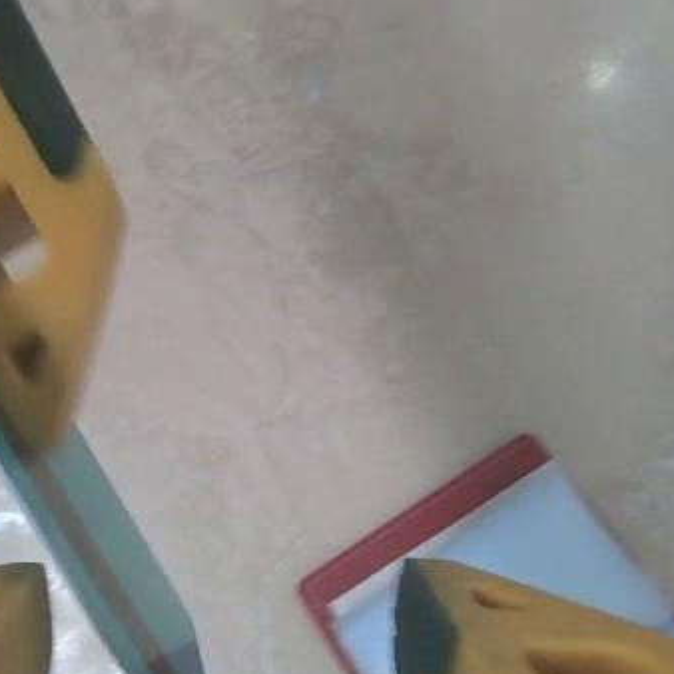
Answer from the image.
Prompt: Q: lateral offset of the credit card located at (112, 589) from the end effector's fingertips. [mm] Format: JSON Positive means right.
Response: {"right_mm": -14}

